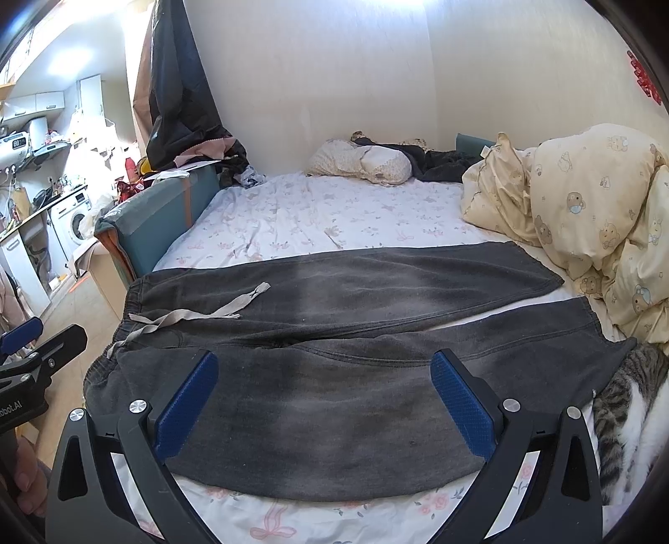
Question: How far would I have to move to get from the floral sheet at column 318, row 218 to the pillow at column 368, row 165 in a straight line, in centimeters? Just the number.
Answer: 52.4

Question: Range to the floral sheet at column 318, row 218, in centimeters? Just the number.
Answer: 78.7

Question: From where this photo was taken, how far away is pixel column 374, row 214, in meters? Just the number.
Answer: 0.764

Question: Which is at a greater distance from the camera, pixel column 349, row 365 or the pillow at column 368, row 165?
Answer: pillow at column 368, row 165

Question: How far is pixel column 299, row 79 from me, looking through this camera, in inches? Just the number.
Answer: 47.9

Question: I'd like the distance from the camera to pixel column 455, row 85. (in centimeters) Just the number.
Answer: 111.0

